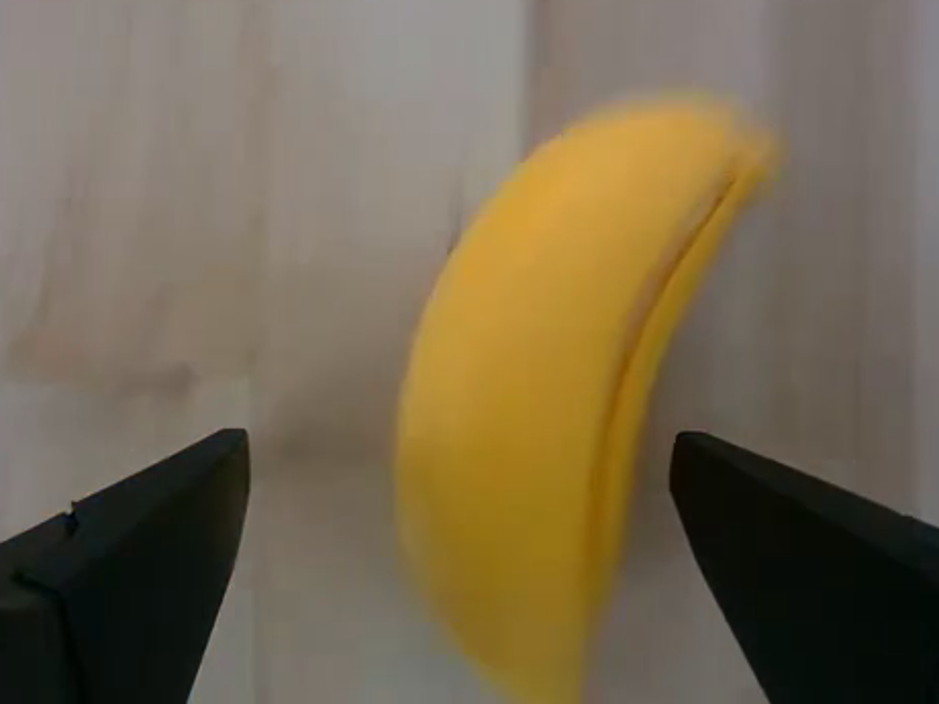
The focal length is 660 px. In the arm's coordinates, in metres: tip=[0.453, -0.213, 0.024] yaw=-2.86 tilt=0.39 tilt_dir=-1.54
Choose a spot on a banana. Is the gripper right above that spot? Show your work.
Banana: at (564, 378)
Spot straight below the gripper: (464, 457)
Offset right in the picture ~ 0.015 m
Offset up in the picture ~ 0.013 m
Picture right, in the arm's axes = (cos(yaw), sin(yaw)) = (cos(-2.86), sin(-2.86)) = (-0.961, -0.278)
Picture up, in the arm's axes = (-sin(yaw), cos(yaw)) = (0.278, -0.961)
Move = offset right * picture right + offset up * picture up = 0.015 * (-0.961, -0.278) + 0.013 * (0.278, -0.961) = (-0.011, -0.017) m
Target = tip + move = (0.453, -0.213) + (-0.011, -0.017) = (0.442, -0.230) m
Length of the move = sqrt((-0.011)**2 + (-0.017)**2) = 0.02025 m
Lined up (within 0.02 m)? 0.02025 >= 0.02, so no
